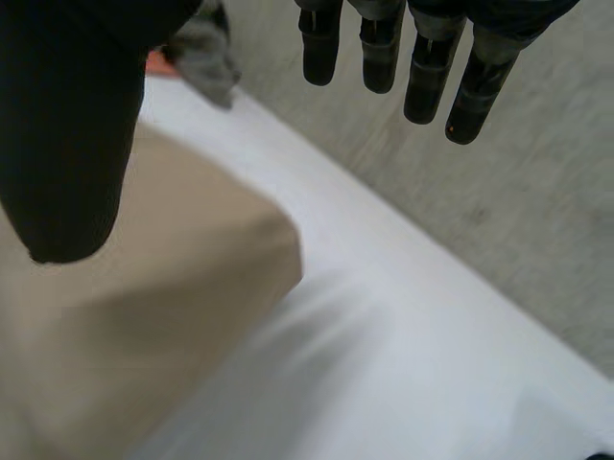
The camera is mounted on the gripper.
Q: Depth ordering question: pixel 401,122 in front of pixel 403,305 relative to the camera? Format: JSON
A: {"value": false}
Q: Need depth of pixel 566,388 from the camera. In inches, please. No need to be exact. Format: JSON
A: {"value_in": 14}
Q: Say whether pixel 515,185 sits closer to the lens than pixel 386,129 does. Format: JSON
A: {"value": true}
Q: Which one is closer to the lens, pixel 452,395 or pixel 570,107, in this image? Format: JSON
A: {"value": "pixel 452,395"}
Q: Pixel 566,388 from pixel 515,185, distance, in inches? No need to be exact. Format: JSON
A: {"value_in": 11}
Q: Calculate the distance from pixel 403,305 to pixel 386,129. In inches, please. No need to be exact. Format: JSON
A: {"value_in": 14}
